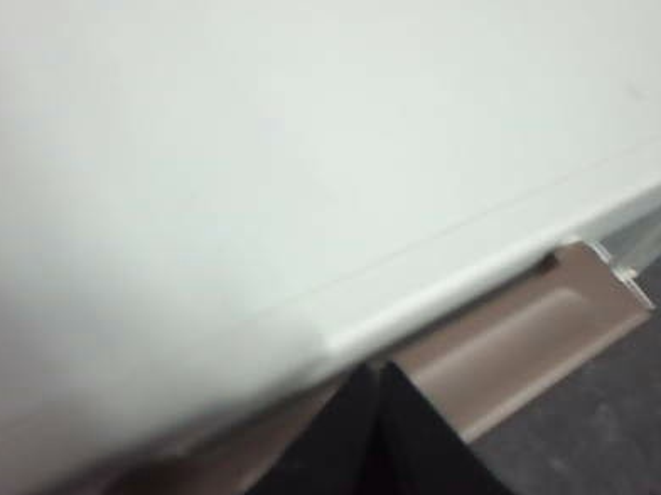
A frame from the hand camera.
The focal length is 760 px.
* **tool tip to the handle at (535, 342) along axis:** 5 centimetres
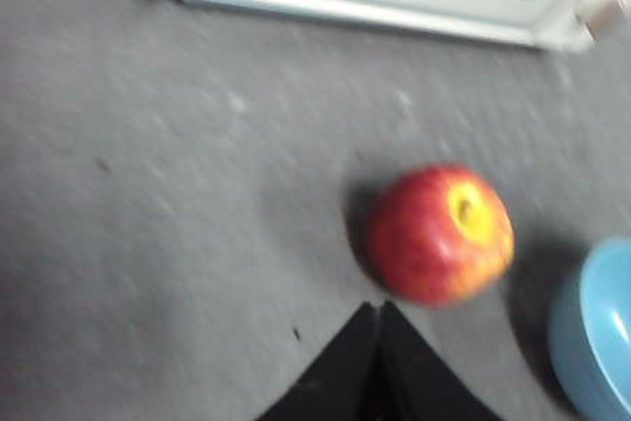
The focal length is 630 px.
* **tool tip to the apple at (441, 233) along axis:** 17 centimetres
